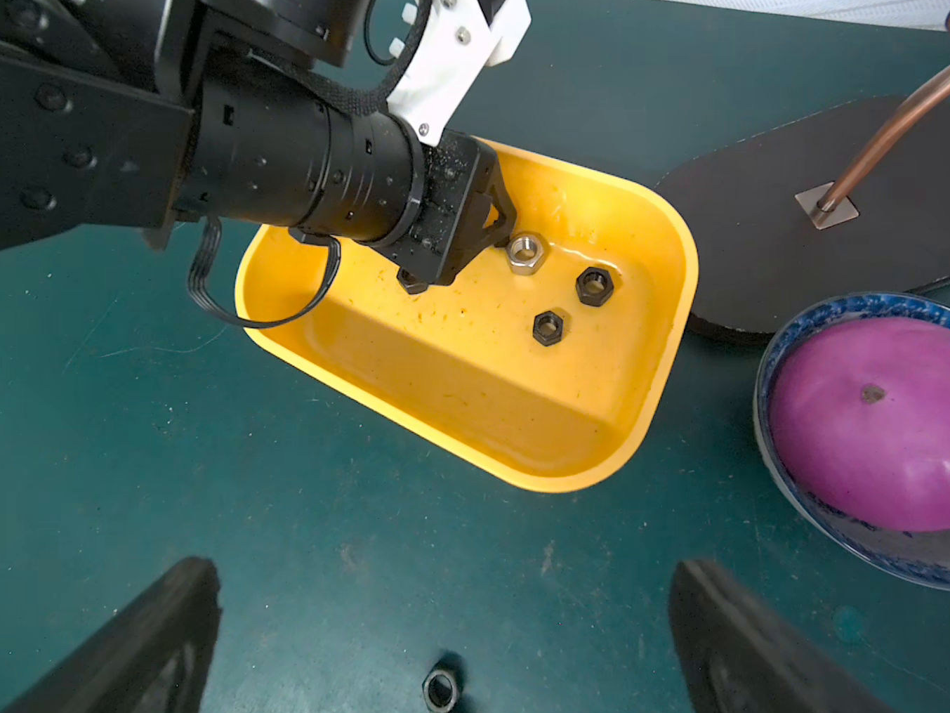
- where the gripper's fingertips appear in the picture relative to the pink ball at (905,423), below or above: below
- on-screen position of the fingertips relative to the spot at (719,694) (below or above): above
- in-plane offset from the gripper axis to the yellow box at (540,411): right by 2.5 in / down by 3.4 in
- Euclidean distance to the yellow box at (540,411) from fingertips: 8.0 in
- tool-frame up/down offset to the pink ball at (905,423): down by 1.1 in
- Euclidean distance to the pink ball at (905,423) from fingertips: 8.1 in
